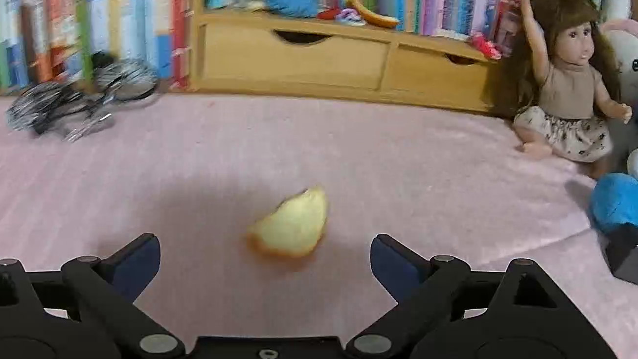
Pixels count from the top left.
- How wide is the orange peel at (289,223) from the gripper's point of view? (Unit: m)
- Probably around 0.039 metres.
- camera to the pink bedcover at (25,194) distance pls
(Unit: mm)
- The depth is 239 millimetres.
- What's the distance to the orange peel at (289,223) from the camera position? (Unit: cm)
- I'd estimate 23.3 centimetres.
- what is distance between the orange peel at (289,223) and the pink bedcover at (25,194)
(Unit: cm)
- I get 20.3 centimetres.
